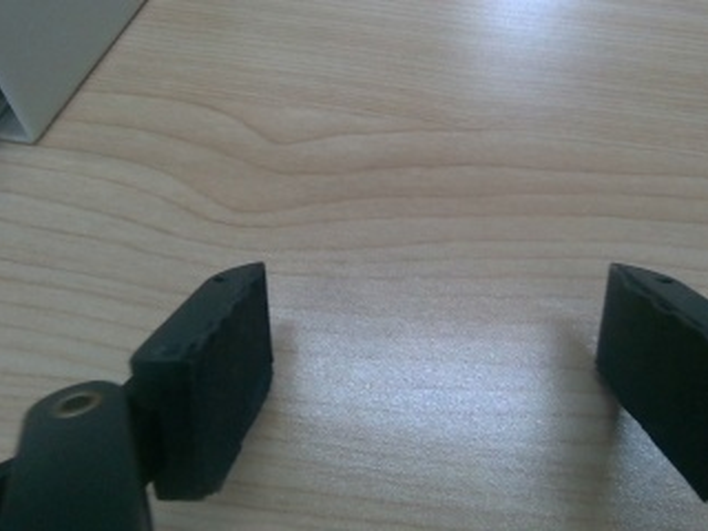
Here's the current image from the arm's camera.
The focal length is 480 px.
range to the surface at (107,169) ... 14.0 cm
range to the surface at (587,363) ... 10.6 cm
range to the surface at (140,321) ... 11.7 cm
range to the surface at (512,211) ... 12.6 cm
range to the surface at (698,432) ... 6.4 cm
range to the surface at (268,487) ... 9.7 cm
